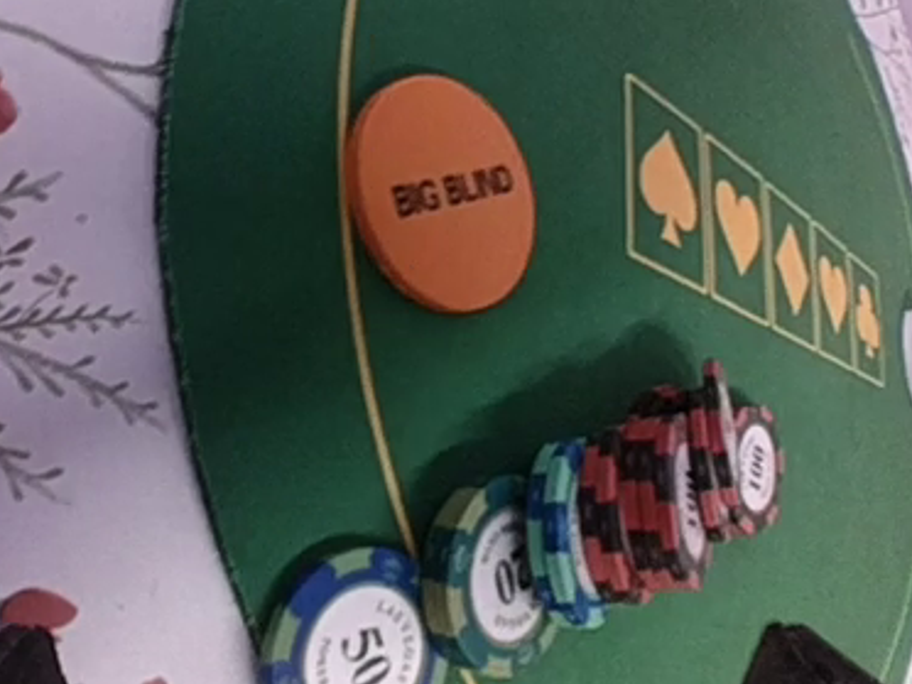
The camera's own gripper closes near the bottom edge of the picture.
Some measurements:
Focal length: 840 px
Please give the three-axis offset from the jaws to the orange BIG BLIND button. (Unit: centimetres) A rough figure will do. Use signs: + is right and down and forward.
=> +1, -3, +9
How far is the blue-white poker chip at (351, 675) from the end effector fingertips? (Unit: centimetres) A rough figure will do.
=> 4
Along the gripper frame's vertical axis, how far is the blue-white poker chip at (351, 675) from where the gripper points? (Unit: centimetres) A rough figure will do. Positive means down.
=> +3
